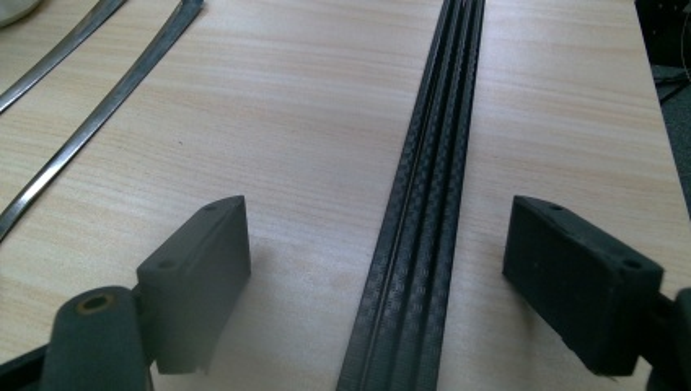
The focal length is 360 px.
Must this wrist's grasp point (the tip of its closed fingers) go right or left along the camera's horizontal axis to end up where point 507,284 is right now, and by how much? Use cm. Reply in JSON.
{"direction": "right", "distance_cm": 3.9}

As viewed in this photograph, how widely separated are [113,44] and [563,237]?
18.6cm

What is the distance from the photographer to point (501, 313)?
0.10m

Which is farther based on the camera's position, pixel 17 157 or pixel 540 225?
pixel 17 157

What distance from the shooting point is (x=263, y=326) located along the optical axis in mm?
98

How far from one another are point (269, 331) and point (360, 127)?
0.250ft

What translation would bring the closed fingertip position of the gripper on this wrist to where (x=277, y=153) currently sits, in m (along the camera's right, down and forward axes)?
(-0.033, -0.021, 0.014)

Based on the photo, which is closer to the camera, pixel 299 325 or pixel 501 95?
pixel 299 325

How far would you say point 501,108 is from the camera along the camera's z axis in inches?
5.35

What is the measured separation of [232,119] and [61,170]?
0.06 meters

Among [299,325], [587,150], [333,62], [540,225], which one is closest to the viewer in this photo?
[540,225]

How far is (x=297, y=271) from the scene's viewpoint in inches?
4.16

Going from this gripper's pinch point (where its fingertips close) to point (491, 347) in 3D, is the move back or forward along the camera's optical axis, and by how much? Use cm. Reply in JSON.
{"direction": "back", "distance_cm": 1.8}

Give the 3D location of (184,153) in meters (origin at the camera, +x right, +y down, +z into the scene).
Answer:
(-0.058, -0.015, 0.127)

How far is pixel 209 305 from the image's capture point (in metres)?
0.07

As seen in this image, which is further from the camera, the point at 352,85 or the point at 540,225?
the point at 352,85

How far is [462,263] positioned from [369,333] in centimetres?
3.5

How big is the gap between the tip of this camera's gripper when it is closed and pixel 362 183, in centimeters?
1.3

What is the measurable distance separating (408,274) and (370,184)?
0.108 ft

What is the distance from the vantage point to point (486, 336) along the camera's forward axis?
0.10 metres

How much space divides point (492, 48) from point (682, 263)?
0.10 meters

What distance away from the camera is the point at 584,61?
14.9 centimetres

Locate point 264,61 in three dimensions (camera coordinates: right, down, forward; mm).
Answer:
(-34, -57, 150)

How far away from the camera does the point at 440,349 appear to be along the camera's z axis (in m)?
0.09

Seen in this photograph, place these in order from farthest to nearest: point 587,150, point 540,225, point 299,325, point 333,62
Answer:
point 333,62
point 587,150
point 299,325
point 540,225

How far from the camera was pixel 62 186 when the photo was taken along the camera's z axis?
0.12 m

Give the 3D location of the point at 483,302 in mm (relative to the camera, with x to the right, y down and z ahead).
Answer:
(39, 31, 100)
